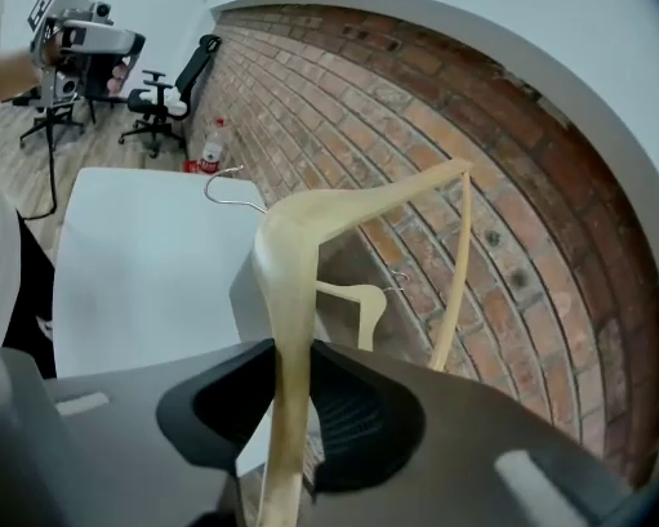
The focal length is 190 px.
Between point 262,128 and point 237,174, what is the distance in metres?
0.26

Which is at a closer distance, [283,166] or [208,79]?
[283,166]

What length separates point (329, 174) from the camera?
482 millimetres

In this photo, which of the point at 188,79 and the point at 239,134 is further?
the point at 188,79

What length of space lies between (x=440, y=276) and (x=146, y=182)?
767mm

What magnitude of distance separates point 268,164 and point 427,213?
55.8 cm

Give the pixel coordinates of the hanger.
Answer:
(290, 257)

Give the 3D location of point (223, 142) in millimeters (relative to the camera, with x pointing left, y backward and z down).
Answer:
(470, -705, -555)

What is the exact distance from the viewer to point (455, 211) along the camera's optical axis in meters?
0.33

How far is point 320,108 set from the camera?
46.2cm

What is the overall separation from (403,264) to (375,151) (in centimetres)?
25.6

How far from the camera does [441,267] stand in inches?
14.05

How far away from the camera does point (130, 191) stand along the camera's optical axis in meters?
0.33

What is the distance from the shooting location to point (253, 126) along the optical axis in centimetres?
66.8

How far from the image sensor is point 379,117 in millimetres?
374

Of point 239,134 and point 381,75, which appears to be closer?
point 381,75

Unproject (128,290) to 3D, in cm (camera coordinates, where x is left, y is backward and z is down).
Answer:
(38.4, -25.9, 6.3)

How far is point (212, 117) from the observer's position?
953 mm
